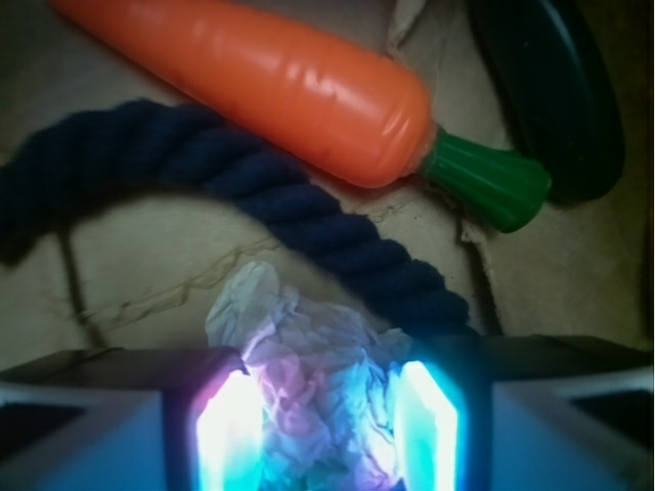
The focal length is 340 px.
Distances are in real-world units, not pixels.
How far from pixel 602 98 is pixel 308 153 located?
7.9cm

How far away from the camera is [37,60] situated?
81 mm

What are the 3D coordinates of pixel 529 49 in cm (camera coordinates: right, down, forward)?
(5.7, -5.2, 8.2)

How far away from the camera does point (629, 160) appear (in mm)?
99

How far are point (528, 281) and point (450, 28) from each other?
7.8 cm

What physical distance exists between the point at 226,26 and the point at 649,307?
0.154 metres

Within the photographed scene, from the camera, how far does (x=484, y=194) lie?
0.080 m

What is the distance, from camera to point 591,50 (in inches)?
3.09

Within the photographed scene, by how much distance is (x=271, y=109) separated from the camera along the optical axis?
7.3cm

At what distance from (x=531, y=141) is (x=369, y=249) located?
58 millimetres

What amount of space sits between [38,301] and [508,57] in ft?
0.469

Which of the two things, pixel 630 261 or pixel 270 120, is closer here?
pixel 270 120

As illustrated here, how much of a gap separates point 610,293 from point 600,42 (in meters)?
0.078

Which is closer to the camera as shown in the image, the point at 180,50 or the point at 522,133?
the point at 180,50

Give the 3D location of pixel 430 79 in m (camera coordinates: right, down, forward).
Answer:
(0.033, -0.048, 0.092)

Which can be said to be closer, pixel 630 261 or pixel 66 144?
pixel 66 144

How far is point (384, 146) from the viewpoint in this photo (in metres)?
0.072

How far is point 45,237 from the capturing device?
0.278 feet

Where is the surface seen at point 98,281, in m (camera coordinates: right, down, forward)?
(-0.056, 0.009, 0.088)

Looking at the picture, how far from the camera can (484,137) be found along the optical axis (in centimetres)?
9.7

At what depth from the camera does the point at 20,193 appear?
73 mm
